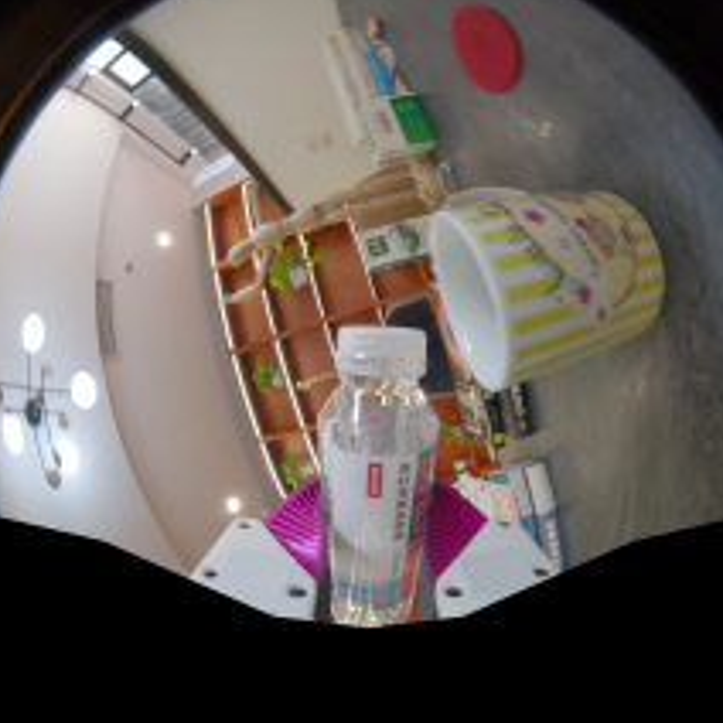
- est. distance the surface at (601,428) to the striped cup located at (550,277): 15.3 centimeters
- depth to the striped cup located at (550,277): 7.6 centimeters
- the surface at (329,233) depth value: 251.3 centimeters
